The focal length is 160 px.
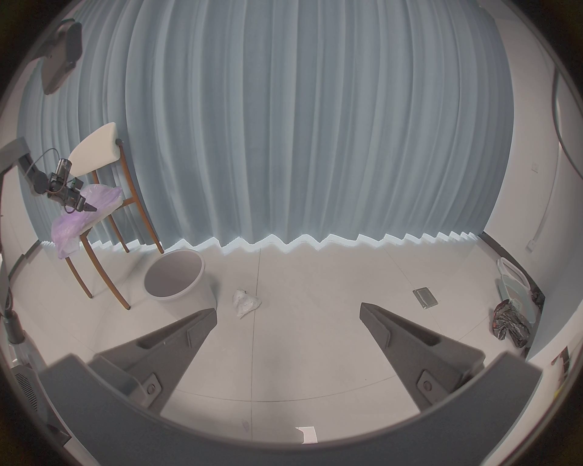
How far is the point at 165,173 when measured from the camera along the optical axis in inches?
26.57

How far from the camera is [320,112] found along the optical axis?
1.855 feet

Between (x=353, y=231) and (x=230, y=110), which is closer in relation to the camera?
(x=230, y=110)

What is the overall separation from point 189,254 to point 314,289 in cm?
53.9

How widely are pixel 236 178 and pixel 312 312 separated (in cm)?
69.6

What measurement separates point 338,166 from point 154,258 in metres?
1.185

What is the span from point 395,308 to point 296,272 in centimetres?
49.5

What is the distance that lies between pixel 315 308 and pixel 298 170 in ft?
1.991

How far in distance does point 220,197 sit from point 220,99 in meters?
0.470

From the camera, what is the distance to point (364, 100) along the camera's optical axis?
51.9cm

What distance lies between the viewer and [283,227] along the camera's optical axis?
0.861 meters

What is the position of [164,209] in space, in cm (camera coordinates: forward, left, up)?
(75.4, 73.4, 14.1)

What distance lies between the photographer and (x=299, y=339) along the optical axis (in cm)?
49.2

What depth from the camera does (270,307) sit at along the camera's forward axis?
0.598 m

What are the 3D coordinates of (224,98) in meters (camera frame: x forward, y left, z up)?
(0.529, 0.291, 0.604)

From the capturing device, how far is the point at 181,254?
516 millimetres

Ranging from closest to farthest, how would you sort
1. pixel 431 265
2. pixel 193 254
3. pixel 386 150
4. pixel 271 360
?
pixel 271 360, pixel 193 254, pixel 386 150, pixel 431 265

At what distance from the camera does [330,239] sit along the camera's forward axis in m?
0.989

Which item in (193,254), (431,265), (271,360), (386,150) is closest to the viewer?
(271,360)

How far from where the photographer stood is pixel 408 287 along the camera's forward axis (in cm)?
64.5

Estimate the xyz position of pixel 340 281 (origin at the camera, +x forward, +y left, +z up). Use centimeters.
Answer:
(71.1, -24.3, -22.6)

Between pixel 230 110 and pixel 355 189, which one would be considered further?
pixel 355 189
